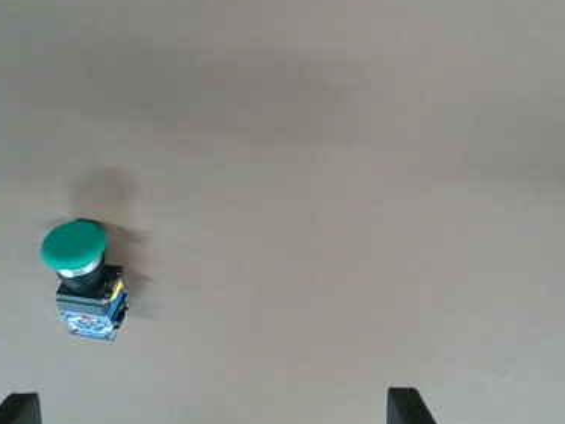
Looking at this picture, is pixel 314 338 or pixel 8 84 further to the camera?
pixel 314 338

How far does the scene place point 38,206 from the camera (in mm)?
357

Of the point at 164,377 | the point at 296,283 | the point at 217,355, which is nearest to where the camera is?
the point at 296,283

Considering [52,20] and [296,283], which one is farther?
[296,283]

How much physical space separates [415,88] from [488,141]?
0.04 meters

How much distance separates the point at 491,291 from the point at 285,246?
11.8 cm

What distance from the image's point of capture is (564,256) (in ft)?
1.02

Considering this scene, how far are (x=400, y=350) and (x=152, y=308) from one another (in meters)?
0.17

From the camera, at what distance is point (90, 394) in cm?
48.4

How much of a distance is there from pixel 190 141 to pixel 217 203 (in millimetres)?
42

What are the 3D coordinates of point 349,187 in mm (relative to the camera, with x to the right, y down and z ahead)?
(34, -13, 307)

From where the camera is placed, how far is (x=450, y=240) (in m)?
0.32

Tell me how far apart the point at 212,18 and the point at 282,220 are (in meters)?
0.12

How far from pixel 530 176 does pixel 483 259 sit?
58 mm

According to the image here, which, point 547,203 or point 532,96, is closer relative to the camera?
point 532,96

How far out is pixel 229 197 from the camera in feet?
1.07

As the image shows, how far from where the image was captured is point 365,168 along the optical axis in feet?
0.98

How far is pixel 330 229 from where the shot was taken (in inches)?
12.87

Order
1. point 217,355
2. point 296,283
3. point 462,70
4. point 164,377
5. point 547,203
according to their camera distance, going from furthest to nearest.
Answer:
1. point 164,377
2. point 217,355
3. point 296,283
4. point 547,203
5. point 462,70

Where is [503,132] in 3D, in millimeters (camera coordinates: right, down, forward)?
(101, -37, 273)

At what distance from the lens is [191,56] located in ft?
0.90

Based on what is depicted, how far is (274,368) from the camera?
416mm

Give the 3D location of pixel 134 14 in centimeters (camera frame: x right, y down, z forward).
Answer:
(-6.9, -9.2, 26.6)
